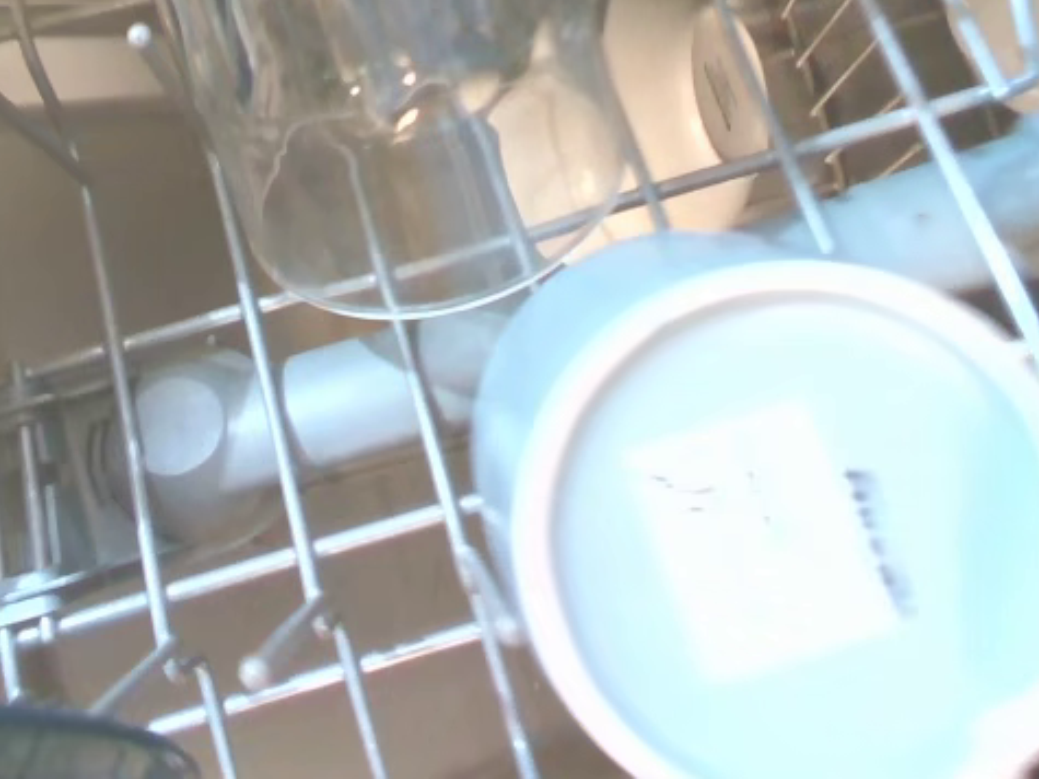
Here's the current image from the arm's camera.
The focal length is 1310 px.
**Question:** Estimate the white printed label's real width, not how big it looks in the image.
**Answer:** ~0.026 metres

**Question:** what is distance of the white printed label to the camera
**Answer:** ~0.176 metres

